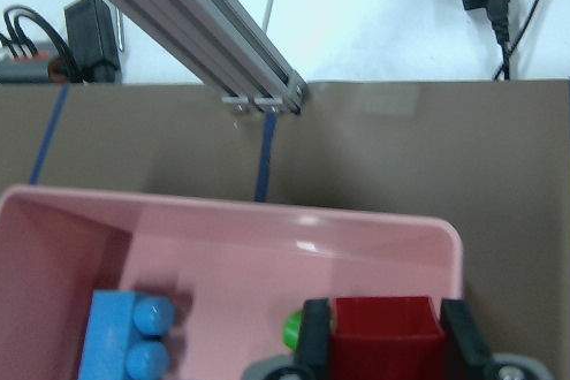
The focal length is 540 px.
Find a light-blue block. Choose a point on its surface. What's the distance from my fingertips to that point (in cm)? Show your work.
Where the fingertips would meet: at (384, 332), depth ≈ 16.0 cm
Light-blue block: at (124, 352), depth ≈ 38.2 cm
Ahead = object depth - fingertip depth = 38.2 - 16.0 = 22.2 cm
Right of the fingertips ≈ -16.9 cm
Down from the fingertips ≈ 9.5 cm
Distance = √(ahead² + right² + down²) = √(22.2² + (-16.9)² + 9.5²) = 29.5 cm
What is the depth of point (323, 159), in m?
0.427
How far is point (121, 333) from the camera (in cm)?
38.8
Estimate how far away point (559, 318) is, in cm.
33.7
